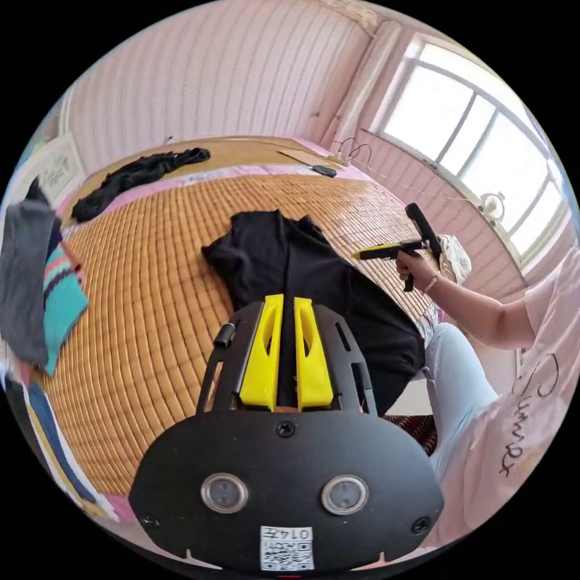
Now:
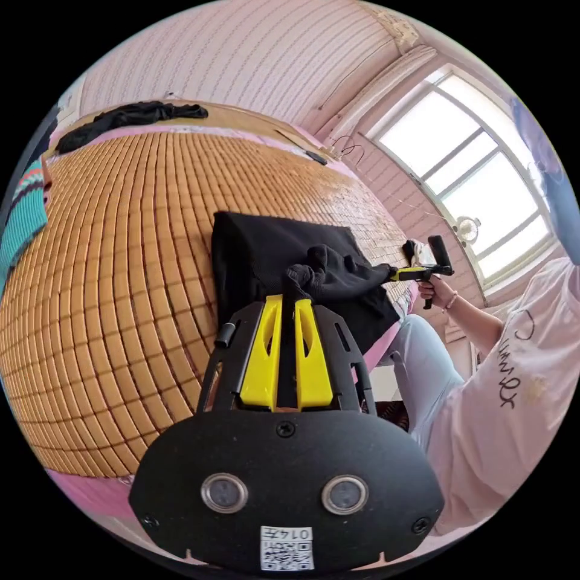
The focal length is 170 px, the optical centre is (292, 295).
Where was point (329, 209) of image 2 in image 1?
[342, 231]
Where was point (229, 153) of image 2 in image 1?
[236, 198]
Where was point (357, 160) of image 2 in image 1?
[366, 160]
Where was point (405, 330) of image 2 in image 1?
[435, 342]
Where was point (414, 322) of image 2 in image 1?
[444, 333]
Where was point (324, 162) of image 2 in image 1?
[332, 174]
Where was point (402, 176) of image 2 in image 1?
[415, 164]
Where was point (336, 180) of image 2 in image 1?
[348, 191]
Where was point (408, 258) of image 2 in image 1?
[435, 259]
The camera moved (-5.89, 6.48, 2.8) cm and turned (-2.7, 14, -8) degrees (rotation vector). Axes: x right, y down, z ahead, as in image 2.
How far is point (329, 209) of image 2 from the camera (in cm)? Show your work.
Same point in image 1: (342, 231)
Lens distortion: too large to triangulate
Depth ~ 52.5 cm
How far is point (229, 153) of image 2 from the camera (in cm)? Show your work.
Same point in image 1: (236, 198)
Lens distortion: too large to triangulate
Depth ~ 40.0 cm
